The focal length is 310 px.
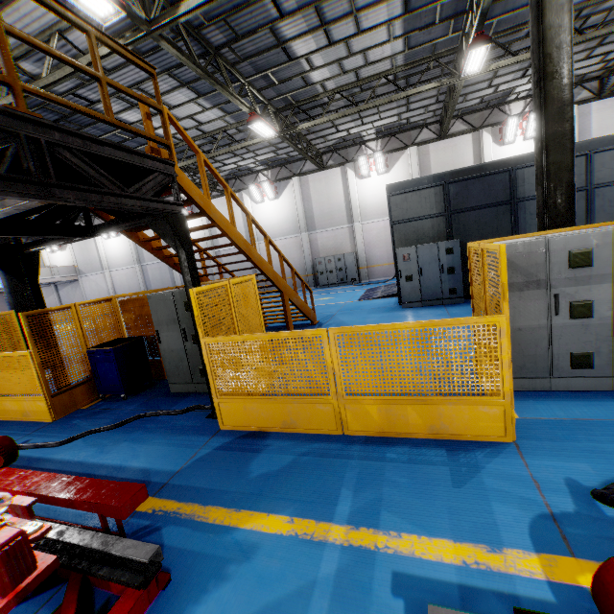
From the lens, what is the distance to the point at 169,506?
11.1 feet

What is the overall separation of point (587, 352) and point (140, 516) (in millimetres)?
5899

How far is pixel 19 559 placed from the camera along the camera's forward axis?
230cm

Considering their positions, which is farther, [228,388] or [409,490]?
[228,388]

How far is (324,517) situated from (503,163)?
11577 mm

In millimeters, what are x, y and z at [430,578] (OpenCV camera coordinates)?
(908, 1997, 2262)

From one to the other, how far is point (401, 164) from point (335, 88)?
322 inches

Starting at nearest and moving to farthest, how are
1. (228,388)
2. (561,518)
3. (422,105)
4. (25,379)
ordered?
(561,518) < (228,388) < (25,379) < (422,105)

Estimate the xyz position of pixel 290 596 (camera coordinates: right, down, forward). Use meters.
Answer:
(-0.13, 2.16, 2.29)

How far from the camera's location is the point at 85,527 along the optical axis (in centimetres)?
323

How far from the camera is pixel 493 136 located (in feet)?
58.4

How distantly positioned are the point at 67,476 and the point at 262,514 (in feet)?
6.81

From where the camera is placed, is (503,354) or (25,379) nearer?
(503,354)

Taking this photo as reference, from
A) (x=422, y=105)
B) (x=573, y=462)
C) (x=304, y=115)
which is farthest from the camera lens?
(x=422, y=105)

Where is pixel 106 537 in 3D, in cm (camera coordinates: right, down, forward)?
(-171, 197, 262)

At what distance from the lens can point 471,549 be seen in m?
2.42

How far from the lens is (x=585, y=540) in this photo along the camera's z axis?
235cm

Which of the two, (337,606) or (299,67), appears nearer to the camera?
(337,606)

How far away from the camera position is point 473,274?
16.5ft

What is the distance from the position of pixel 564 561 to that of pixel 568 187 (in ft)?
17.9

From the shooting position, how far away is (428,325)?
3545mm

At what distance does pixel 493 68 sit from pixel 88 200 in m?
14.2

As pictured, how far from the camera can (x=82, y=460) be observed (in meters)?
4.61
